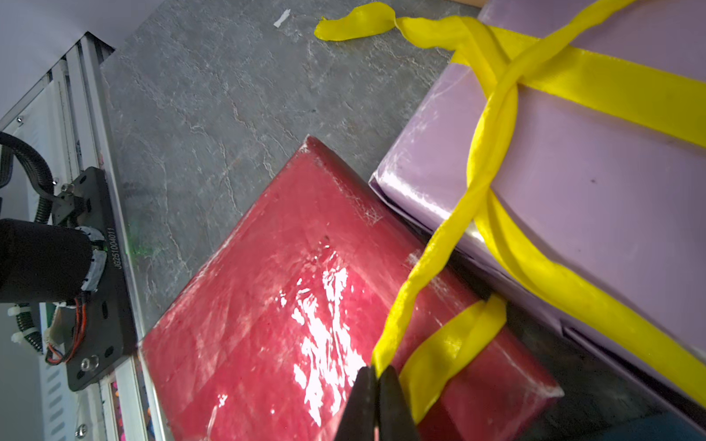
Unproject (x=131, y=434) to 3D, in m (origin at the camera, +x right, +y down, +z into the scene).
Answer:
(-0.174, 0.157, 0.248)

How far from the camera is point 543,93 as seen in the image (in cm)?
9.9

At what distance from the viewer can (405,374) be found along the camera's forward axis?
98 mm

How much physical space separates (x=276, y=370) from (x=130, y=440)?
21.6 centimetres

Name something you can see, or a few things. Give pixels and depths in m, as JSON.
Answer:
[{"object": "red box", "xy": [290, 317], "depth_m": 0.126}]

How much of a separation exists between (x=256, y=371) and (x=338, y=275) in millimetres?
52

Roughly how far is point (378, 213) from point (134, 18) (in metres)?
0.508

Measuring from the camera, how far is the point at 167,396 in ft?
0.468

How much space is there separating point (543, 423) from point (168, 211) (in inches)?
12.57

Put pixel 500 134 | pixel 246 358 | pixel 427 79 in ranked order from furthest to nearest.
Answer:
1. pixel 427 79
2. pixel 246 358
3. pixel 500 134

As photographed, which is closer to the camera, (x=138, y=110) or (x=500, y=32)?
(x=500, y=32)

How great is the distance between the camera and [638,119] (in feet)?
0.276

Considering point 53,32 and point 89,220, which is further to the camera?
point 53,32

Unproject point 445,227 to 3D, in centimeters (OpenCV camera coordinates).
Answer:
(3.1, 0.2, 9.8)

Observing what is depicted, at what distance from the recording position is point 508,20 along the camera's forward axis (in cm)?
11.3

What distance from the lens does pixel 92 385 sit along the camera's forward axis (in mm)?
275

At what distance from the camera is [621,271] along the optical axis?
0.080 m

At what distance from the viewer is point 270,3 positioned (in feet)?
0.967
